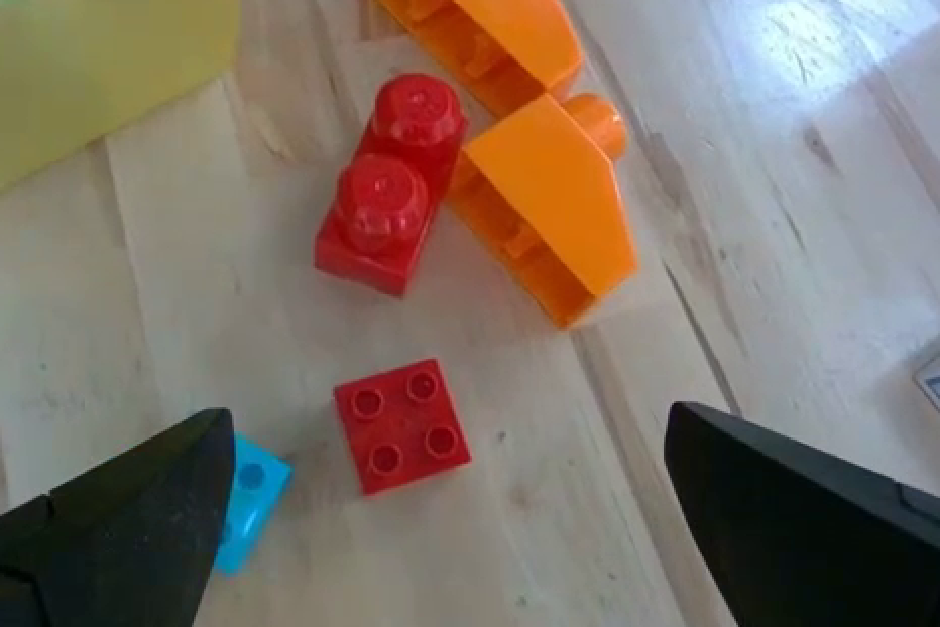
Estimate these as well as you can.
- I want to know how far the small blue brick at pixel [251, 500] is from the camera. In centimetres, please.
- 17 cm or so.
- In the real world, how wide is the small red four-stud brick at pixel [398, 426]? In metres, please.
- Around 0.03 m, I'd say.
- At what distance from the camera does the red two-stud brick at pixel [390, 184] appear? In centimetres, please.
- The camera is 19 cm from the red two-stud brick at pixel [390, 184].
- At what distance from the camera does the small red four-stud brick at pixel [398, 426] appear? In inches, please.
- Estimated at 7 in.
